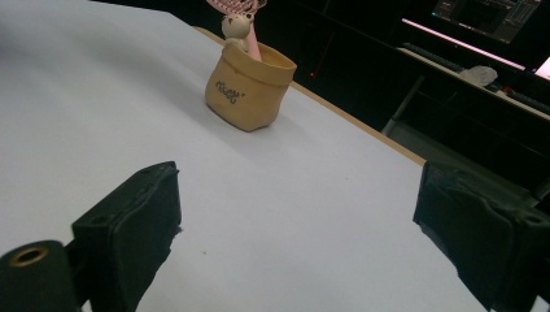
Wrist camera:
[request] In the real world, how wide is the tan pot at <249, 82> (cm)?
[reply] About 7.8 cm, judging by the image.
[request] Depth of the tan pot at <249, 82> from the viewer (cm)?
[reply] Around 27.5 cm.
